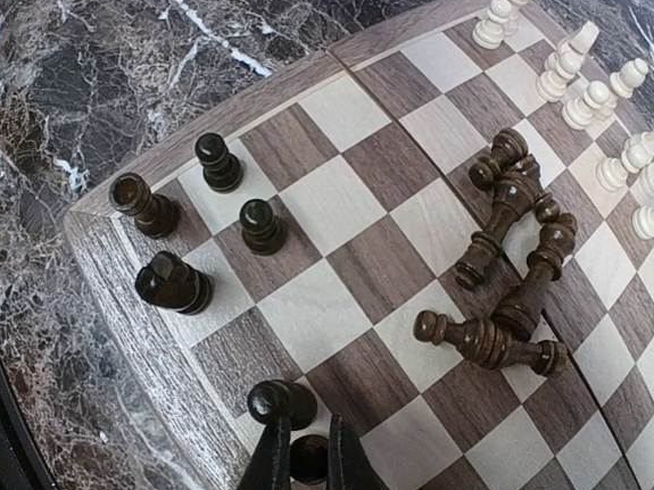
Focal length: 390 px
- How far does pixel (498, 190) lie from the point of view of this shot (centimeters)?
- 14.0 centimeters
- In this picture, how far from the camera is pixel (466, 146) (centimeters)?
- 15.6 centimeters
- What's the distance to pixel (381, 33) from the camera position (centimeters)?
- 17.1 centimeters
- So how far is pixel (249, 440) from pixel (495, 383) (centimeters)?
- 9.3 centimeters
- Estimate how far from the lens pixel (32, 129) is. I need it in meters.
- 0.181 meters
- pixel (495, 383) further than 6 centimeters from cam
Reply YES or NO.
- YES
